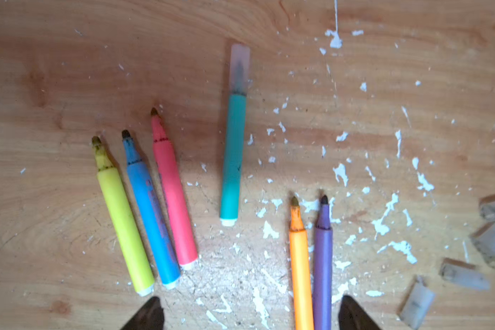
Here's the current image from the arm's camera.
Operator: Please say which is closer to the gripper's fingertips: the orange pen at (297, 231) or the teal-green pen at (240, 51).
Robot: orange pen
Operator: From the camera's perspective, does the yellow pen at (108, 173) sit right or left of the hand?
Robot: left
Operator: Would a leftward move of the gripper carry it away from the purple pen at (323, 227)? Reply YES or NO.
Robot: YES
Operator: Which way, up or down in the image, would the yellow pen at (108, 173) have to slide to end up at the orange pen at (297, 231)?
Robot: down
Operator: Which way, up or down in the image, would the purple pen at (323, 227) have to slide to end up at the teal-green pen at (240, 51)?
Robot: up
